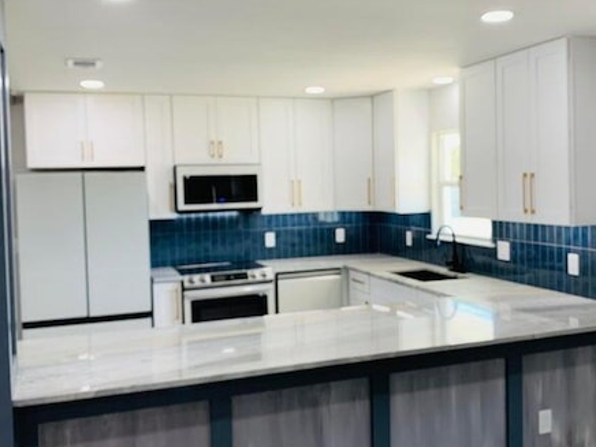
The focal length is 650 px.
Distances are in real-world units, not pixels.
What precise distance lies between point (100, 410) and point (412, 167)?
3.24 m

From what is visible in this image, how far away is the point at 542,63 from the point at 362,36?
3.35 feet

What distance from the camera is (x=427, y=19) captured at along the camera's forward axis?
9.31ft

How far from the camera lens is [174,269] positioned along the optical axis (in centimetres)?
529

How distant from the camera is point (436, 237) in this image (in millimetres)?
5053

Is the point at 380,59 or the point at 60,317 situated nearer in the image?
the point at 380,59

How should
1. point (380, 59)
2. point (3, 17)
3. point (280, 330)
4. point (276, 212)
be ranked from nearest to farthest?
point (3, 17)
point (280, 330)
point (380, 59)
point (276, 212)

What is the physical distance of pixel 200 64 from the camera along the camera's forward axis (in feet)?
12.6

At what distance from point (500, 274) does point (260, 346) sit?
7.19 ft

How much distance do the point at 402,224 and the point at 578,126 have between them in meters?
2.43

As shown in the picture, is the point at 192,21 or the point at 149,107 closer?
the point at 192,21

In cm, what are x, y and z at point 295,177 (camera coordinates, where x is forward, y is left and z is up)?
(550, 1, 39)

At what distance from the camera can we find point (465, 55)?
3648 millimetres

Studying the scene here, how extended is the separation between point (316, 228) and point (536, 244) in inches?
92.4

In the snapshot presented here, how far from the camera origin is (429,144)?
5.10 meters

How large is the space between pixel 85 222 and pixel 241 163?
1.32 metres

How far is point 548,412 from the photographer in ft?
10.6

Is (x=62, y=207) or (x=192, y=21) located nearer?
(x=192, y=21)

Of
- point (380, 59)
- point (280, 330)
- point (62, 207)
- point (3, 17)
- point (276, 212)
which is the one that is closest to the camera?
point (3, 17)

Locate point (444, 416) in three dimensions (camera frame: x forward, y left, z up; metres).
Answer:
(3.07, -0.70, -0.92)

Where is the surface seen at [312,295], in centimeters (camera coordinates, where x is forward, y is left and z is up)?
(530, -12, -59)

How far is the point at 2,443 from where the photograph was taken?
7.40 ft

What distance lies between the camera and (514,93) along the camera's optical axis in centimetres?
360
